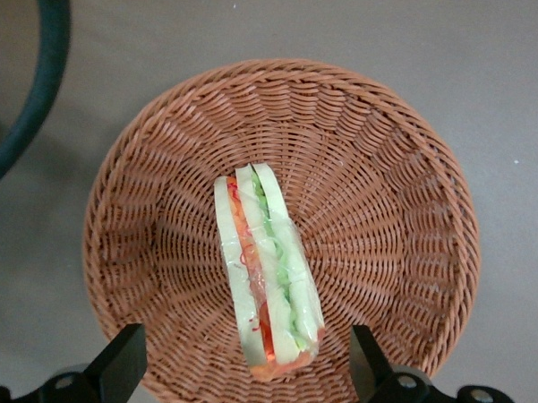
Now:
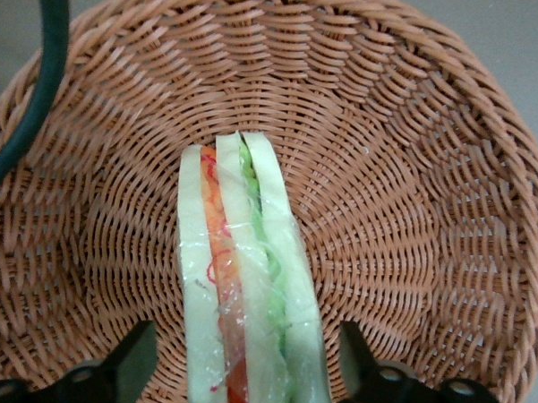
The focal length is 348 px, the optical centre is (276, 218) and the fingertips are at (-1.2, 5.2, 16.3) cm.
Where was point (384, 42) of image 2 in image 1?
[338, 95]
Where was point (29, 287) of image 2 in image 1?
[127, 283]
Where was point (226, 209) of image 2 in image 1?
[247, 218]
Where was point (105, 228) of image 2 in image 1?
[168, 239]
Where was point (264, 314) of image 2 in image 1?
[275, 278]
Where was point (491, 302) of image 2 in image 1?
[440, 260]
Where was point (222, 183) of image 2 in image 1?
[243, 201]
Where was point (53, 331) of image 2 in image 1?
[145, 311]
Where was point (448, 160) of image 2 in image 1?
[398, 164]
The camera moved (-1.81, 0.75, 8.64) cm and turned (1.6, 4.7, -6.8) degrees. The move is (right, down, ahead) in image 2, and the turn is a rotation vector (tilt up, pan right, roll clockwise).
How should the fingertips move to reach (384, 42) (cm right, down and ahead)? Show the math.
In image 1: (338, 95)
Lens distortion: small
Without the rotation = (338, 95) rotated by (-1.6, -4.7, 6.8) degrees = (322, 114)
Shift in y = 114 - 42 = 72 px
Pixels from centre = 114 - 218 = -104 px
Depth = (focal length * move down - pixels from centre * move ahead) / shift = (348 * 0.75 - (-104) * 8.64) / 72 = (261 - (-898.56)) / 72 = 1159.56 / 72 = 16.1 cm
Right of the camera = (x - centre x) * depth / focal length = (384 - 276) * 16.1 / 348 = 5.0 cm
Down from the camera = (y - centre y) * depth / focal length = (42 - 218) * 16.1 / 348 = -8.1 cm
From the fingertips = (right, down, depth) - fingertips = (5.0, -8.1, 16.1) - (-1.2, 5.2, 16.3) = (6.2, -13.3, -0.2) cm
Is that point where the fingertips would close? no
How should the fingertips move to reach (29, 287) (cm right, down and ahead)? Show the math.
In image 1: (127, 283)
Lens distortion: small
Without the rotation = (127, 283) rotated by (-1.6, -4.7, 6.8) degrees = (83, 275)
Shift in x = 83 - 29 = 54 px
Pixels from centre = 83 - 276 = -193 px
Depth = (focal length * move right - pixels from centre * move ahead) / shift = (348 * (-1.81) - (-193) * 8.64) / 54 = (-629.88 - (-1667.52)) / 54 = 1037.64 / 54 = 19.2 cm
Right of the camera = (x - centre x) * depth / focal length = (29 - 276) * 19.2 / 348 = -13.6 cm
Down from the camera = (y - centre y) * depth / focal length = (287 - 218) * 19.2 / 348 = 3.8 cm
From the fingertips = (right, down, depth) - fingertips = (-13.6, 3.8, 19.2) - (-1.2, 5.2, 16.3) = (-12.4, -1.4, 2.9) cm
Is that point where the fingertips would close? no
